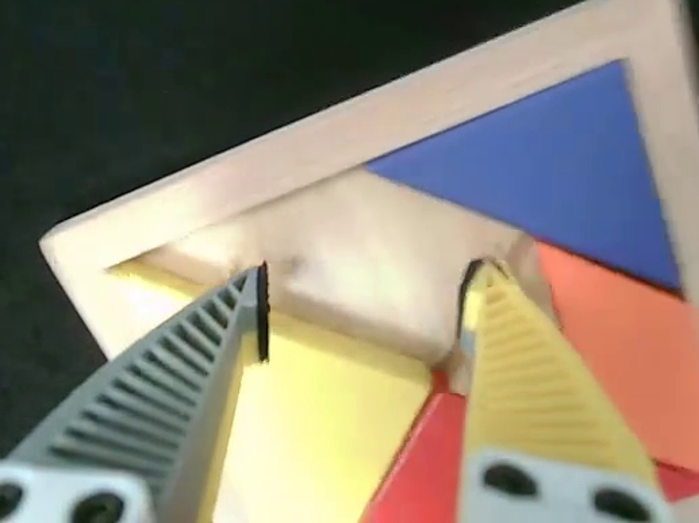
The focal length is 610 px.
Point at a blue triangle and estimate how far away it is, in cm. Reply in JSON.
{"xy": [557, 165], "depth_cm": 12.4}
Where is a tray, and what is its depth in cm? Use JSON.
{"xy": [354, 125], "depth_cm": 12.2}
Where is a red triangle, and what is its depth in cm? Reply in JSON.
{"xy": [417, 483], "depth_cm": 14.5}
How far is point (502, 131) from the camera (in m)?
0.122
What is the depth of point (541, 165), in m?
0.124
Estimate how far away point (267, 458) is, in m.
0.145
